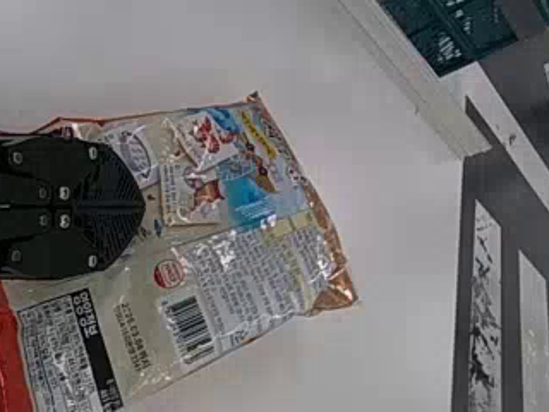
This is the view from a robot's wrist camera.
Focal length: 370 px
The estimated distance from the surface at 518,122 to the surface at 129,66 is 168.6 inches.
Looking through the camera, the surface at 129,66 is about 10.2 inches away.
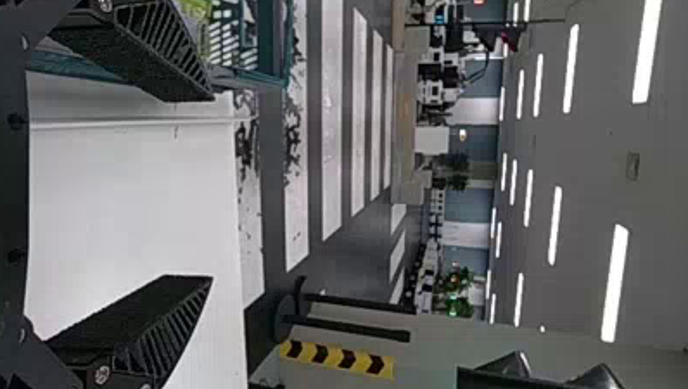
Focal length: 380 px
The estimated distance from the ceiling at 659,182 to the surface at 521,334 is 66.3 inches.
Looking through the camera, the ceiling at 659,182 is about 118.3 inches away.
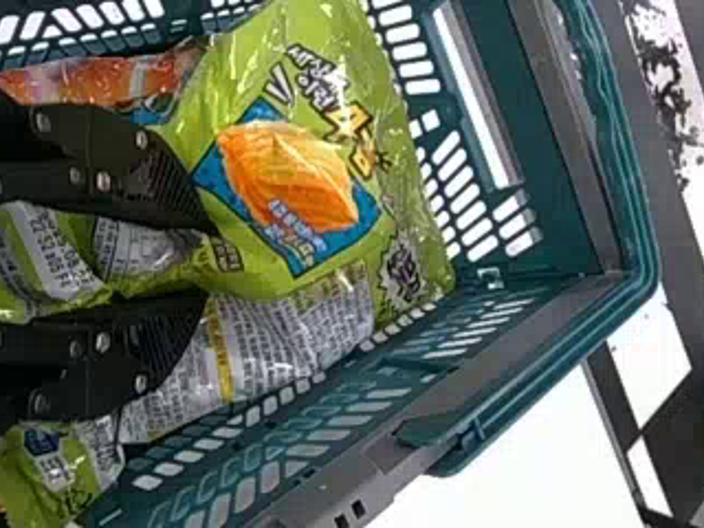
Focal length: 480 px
The estimated distance from the slatted crate wall at 544,320 to the silver-backed bag at 291,335 is 4.3 inches.
Looking through the camera, the surface at 535,416 is about 14.5 inches away.
